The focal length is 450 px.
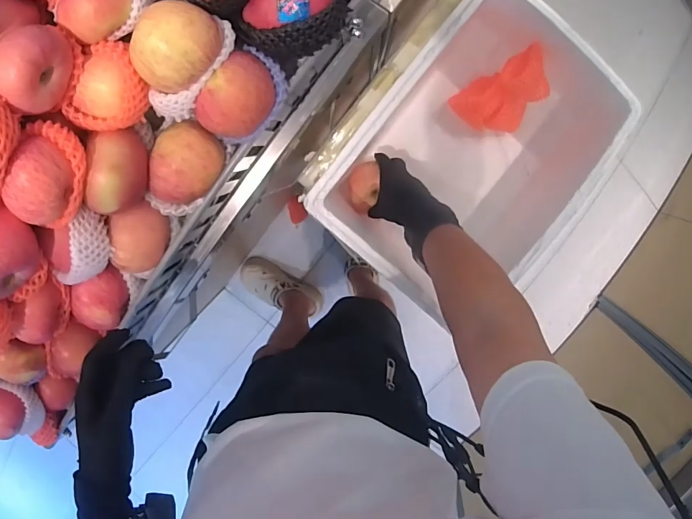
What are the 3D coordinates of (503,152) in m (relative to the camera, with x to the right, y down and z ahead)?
(0.292, -0.190, 0.758)

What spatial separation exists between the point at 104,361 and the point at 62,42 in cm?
30.1

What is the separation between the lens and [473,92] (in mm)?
685

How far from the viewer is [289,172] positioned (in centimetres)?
69.1

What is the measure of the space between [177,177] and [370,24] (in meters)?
0.296

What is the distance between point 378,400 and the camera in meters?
0.431

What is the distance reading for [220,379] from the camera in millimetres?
1477

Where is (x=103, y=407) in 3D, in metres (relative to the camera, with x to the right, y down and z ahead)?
(-0.212, 0.136, 0.339)

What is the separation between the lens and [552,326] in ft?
4.839

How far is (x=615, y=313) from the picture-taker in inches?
48.00

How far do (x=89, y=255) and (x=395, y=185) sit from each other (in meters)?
0.434

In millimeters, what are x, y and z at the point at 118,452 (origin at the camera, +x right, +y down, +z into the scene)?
(-209, 189, 355)

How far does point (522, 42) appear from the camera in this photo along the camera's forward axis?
723mm

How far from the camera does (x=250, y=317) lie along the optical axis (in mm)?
1465

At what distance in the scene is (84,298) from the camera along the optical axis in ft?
1.451
